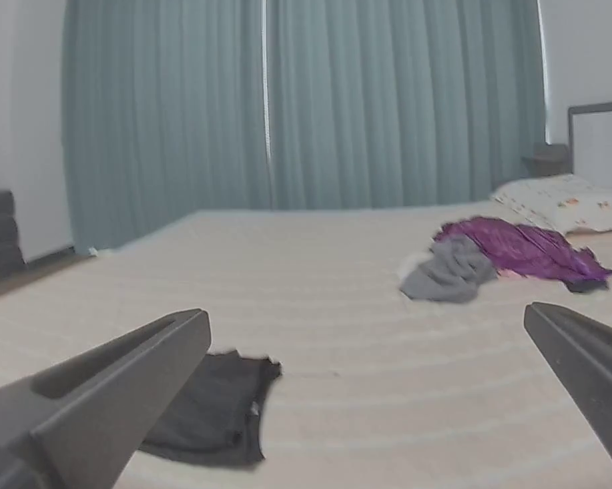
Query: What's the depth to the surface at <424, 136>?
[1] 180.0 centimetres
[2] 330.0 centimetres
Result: 1
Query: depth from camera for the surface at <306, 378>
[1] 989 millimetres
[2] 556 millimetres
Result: 2
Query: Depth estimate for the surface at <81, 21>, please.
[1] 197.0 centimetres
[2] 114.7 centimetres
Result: 1
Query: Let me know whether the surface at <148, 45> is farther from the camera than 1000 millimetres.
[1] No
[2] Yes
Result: 2
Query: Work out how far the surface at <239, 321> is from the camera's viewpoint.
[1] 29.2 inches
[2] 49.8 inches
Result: 1
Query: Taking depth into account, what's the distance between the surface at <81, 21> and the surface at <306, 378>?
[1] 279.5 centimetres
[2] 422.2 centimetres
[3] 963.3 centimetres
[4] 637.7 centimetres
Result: 1
